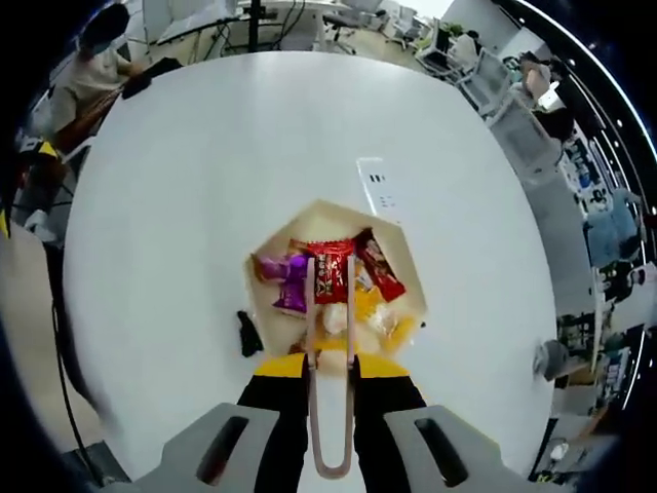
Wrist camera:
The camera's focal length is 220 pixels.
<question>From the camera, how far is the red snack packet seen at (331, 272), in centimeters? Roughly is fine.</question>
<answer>Approximately 13 centimeters.</answer>
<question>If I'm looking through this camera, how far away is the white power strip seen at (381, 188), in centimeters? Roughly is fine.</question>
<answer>Somewhere near 32 centimeters.</answer>
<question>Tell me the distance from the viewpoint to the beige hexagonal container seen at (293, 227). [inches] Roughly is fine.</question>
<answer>About 10 inches from the camera.</answer>
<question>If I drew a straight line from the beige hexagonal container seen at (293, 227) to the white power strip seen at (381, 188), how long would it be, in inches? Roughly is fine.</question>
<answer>Roughly 6 inches in a straight line.</answer>
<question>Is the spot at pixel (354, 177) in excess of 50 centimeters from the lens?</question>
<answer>no</answer>
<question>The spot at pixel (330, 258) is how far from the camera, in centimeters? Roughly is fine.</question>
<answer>13 centimeters, roughly.</answer>
